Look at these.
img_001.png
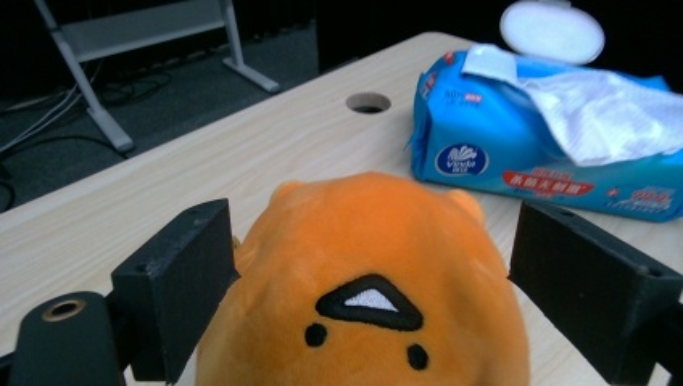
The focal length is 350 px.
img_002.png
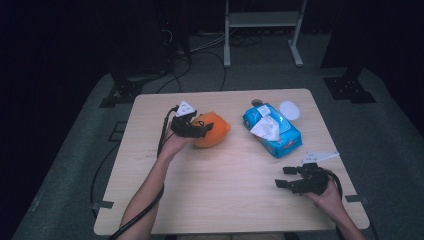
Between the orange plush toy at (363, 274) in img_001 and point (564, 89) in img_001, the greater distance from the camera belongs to point (564, 89) in img_001.
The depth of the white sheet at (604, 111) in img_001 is twenty-two centimetres.
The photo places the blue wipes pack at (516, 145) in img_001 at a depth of twenty-four centimetres.
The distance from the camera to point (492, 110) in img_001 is twenty-four centimetres.
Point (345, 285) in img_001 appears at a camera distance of nine centimetres.
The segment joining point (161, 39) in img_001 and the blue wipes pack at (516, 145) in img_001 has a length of one hundred ninety-five centimetres.
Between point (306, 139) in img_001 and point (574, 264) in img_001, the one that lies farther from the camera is point (306, 139) in img_001.
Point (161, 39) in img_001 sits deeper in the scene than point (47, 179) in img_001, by forty centimetres.
